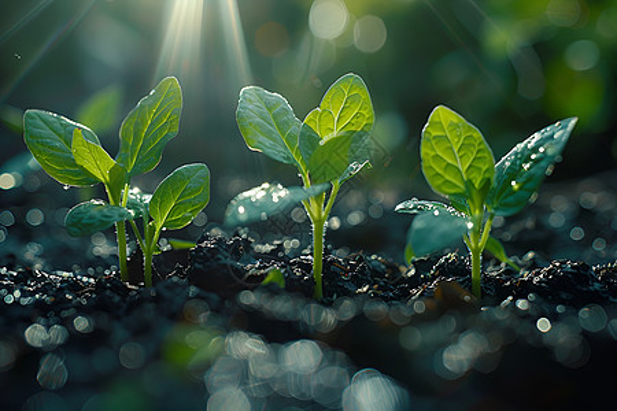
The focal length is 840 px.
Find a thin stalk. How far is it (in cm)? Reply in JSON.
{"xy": [119, 232], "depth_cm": 32.0}
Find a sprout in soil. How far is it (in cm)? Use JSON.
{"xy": [307, 151], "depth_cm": 29.4}
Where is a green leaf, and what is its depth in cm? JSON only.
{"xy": [337, 130], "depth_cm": 30.4}
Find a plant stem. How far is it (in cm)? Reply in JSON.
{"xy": [476, 252], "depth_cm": 29.4}
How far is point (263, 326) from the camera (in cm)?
26.4
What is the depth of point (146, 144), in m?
0.309
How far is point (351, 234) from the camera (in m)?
0.474
